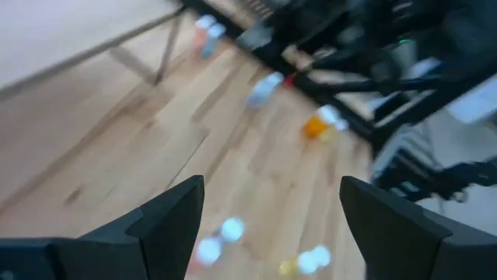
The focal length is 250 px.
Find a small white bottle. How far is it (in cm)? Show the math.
Position in the image: (266, 85)
Edge pixels: (256, 83), (271, 95)
Size in pixels = √((271 - 256)² + (95 - 83)²) = 19 px
Real size ≈ 3.9 cm
Depth = focal length · real size / size in pixels = 250 · 3.9 / 19 = 51.3 cm
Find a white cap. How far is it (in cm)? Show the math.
Position in the image: (231, 228)
Edge pixels: (223, 238), (241, 221)
Size in pixels = √((241 - 223)² + (238 - 221)²) = 25 px
Real size ≈ 3.0 cm
Depth = focal length · real size / size in pixels = 250 · 3.0 / 25 = 30.0 cm
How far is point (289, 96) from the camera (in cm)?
61.1
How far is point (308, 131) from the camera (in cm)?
56.0
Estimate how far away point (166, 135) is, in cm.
39.8
